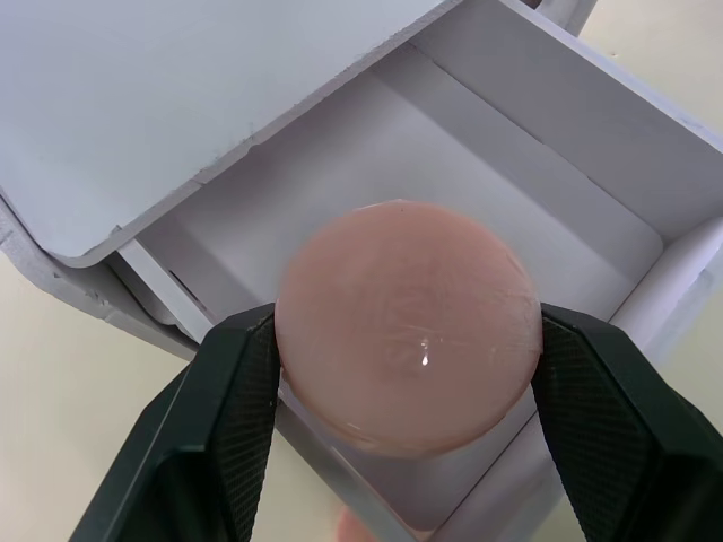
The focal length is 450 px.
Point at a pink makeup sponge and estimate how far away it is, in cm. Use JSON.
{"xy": [407, 322], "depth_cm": 8.6}
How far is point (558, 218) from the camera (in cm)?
15.5
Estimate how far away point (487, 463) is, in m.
0.123
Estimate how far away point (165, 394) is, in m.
0.067
